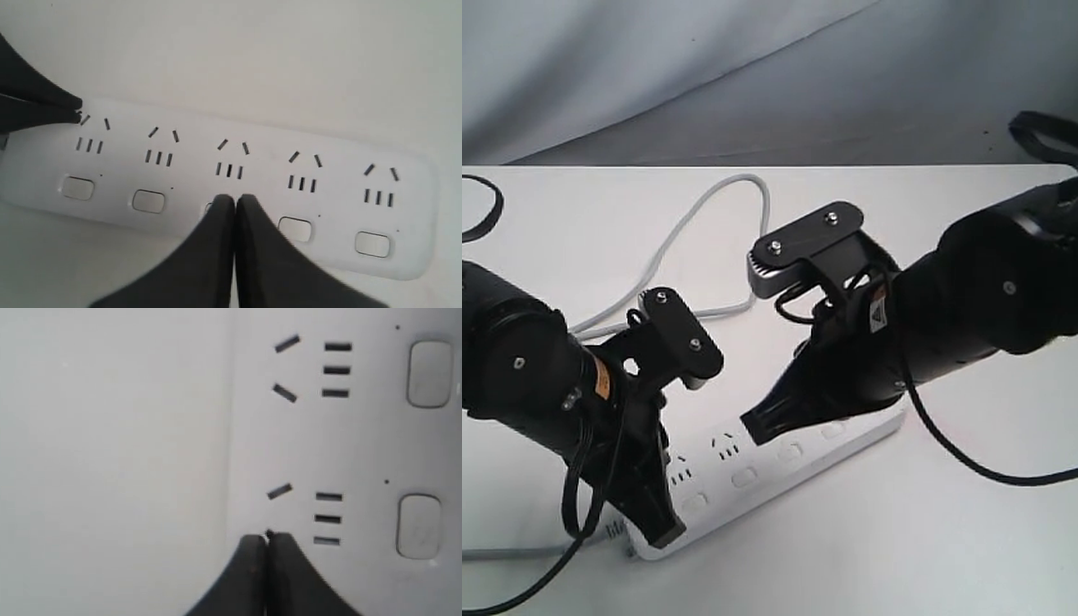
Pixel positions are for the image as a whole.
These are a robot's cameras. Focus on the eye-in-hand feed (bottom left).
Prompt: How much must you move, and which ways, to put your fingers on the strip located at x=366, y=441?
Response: 2.8 cm right; 3.2 cm up; 2.4 cm forward

